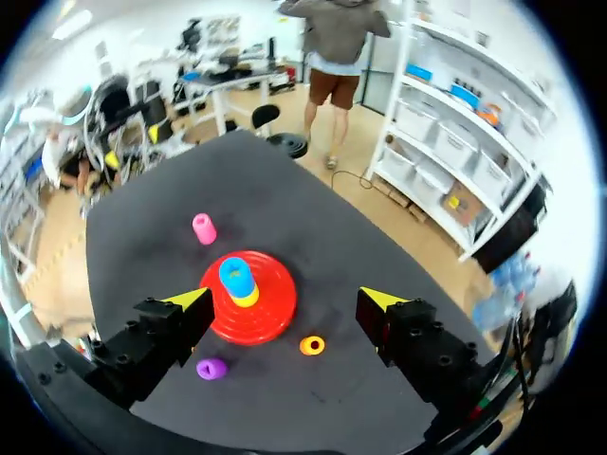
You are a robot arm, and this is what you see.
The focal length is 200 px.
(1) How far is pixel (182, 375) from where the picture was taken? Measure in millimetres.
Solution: 227 millimetres
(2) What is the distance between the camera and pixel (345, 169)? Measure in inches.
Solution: 67.4 inches
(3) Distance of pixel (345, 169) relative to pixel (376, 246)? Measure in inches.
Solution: 56.6 inches
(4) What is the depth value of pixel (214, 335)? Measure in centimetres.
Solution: 28.3 centimetres
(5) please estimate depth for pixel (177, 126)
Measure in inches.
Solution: 89.0 inches
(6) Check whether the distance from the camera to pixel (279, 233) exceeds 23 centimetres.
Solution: Yes
